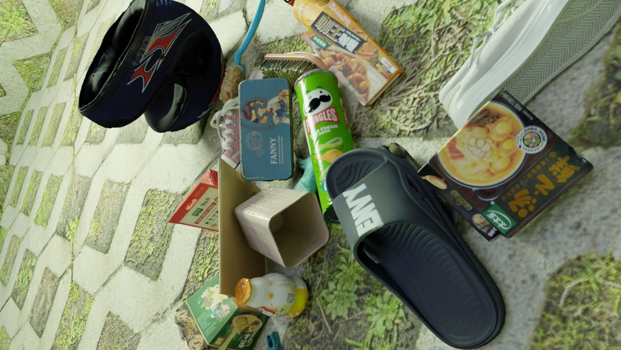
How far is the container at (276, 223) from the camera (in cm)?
67.4
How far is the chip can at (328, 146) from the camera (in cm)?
66.6
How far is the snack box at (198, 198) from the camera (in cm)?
80.8
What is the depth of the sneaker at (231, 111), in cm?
84.9
